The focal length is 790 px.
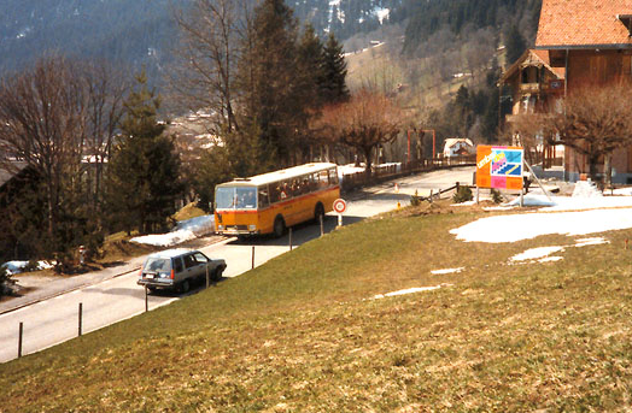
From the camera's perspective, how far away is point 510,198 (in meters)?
44.9

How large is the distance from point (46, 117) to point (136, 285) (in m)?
24.2

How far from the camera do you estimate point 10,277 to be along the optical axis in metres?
34.1

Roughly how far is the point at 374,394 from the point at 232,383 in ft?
10.4

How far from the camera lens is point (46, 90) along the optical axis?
179 ft

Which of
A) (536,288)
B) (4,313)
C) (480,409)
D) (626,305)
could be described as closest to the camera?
(480,409)

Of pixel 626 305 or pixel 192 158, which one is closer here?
pixel 626 305

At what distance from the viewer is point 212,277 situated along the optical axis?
3102 centimetres

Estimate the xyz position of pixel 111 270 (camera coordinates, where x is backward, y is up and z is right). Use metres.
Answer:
(-35.37, -2.89, -9.23)

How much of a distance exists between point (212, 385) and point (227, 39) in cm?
4710

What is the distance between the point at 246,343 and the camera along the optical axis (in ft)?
53.8

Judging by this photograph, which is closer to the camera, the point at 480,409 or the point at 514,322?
the point at 480,409

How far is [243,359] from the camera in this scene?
15.0 metres

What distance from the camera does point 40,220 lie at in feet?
161

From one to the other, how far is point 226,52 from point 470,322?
4638 centimetres

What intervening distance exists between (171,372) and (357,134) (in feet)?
192

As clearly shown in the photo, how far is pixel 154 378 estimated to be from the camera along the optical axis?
48.8 ft

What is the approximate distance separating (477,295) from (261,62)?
44.7 meters

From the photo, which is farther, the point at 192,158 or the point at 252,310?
the point at 192,158

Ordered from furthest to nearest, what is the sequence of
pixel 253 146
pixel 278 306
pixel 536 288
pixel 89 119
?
pixel 89 119
pixel 253 146
pixel 278 306
pixel 536 288

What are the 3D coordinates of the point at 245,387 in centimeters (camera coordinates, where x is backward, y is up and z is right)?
(-1297, -299, -117)

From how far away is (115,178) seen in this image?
4618 cm

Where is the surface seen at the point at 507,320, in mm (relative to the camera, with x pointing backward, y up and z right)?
(-14180, -2057, 3430)
